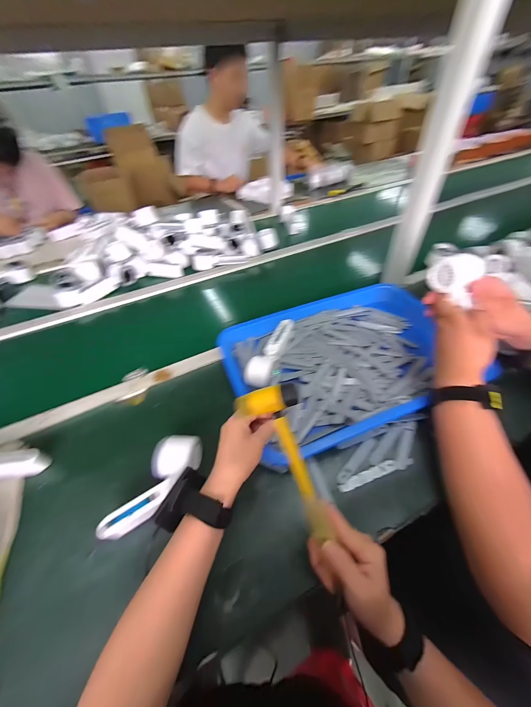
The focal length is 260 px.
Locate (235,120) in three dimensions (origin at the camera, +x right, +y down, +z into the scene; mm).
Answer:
(-156, -1223, 1368)

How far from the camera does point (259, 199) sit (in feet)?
4.041

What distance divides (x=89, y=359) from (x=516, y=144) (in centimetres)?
281.2

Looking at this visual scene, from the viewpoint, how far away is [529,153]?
63.95 inches

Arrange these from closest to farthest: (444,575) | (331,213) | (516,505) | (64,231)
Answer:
(516,505), (444,575), (64,231), (331,213)

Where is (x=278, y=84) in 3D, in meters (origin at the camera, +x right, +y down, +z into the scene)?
(0.044, -0.921, 0.892)

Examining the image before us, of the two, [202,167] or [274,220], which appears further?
[202,167]

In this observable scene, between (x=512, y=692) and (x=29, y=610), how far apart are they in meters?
0.628

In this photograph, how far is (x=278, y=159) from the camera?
1.038m

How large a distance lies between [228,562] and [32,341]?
0.946 metres

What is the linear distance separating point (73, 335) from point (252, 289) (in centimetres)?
71.8

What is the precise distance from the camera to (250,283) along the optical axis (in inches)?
40.02

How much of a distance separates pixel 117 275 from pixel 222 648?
854 mm

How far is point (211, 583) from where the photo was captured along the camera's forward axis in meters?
0.329

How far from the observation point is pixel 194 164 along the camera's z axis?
1.445m

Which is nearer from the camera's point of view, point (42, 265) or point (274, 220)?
point (42, 265)

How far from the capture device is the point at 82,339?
41.26 inches

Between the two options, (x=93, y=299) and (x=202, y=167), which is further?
(x=202, y=167)

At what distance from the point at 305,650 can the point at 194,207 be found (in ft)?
5.989

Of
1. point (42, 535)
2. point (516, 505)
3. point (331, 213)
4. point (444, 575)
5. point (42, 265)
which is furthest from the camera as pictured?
point (331, 213)

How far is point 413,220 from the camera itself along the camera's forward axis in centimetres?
58.5

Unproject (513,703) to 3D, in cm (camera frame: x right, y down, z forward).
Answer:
(32.3, 45.6, 33.9)

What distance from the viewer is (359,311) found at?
643 mm
